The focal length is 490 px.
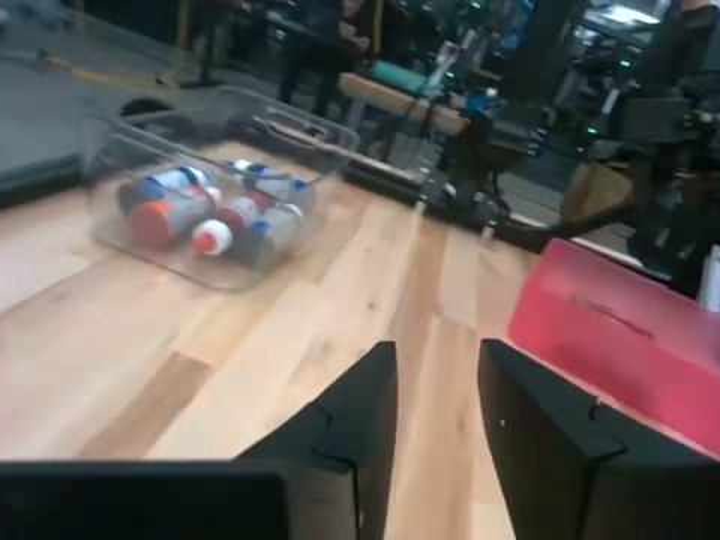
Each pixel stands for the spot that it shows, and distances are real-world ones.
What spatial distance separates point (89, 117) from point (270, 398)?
0.24 metres

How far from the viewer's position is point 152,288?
380 millimetres

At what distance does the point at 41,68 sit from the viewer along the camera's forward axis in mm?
4097

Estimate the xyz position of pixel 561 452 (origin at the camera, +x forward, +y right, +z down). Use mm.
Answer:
(63, 27, 25)

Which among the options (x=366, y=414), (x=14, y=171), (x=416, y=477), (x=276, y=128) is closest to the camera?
(x=366, y=414)

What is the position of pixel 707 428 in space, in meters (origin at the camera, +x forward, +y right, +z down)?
(0.393, 0.301, 0.138)

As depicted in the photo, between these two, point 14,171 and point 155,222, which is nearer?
point 155,222

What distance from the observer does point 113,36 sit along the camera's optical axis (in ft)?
18.00

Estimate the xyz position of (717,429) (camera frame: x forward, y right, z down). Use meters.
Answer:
(0.390, 0.308, 0.138)

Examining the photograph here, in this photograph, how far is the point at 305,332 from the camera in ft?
1.27

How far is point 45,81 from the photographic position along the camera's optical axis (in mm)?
3850

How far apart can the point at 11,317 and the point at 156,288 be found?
9.2 cm

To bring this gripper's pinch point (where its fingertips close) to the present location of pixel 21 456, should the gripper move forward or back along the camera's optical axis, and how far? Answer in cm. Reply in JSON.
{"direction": "forward", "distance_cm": 13.0}

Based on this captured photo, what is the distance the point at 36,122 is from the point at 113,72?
171.9 cm

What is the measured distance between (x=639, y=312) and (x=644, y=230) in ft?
0.38

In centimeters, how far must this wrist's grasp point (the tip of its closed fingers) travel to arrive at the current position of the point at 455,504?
21.0

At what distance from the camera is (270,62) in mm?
5328

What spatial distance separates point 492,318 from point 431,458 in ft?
0.74

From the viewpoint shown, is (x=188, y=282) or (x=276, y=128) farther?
(x=276, y=128)

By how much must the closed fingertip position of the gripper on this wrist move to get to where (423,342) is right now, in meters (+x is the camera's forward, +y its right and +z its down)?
(0.314, 0.037, 0.044)

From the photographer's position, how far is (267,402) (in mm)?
310

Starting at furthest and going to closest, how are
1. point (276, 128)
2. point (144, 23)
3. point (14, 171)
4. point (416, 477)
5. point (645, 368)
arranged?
1. point (144, 23)
2. point (276, 128)
3. point (14, 171)
4. point (645, 368)
5. point (416, 477)

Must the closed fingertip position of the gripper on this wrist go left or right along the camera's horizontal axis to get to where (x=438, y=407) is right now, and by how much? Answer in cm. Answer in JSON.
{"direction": "right", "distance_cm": 3.9}

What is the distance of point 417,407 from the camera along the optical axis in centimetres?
34.4

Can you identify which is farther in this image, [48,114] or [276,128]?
[48,114]

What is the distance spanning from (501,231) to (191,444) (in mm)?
585

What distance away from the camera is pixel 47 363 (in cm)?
29.0
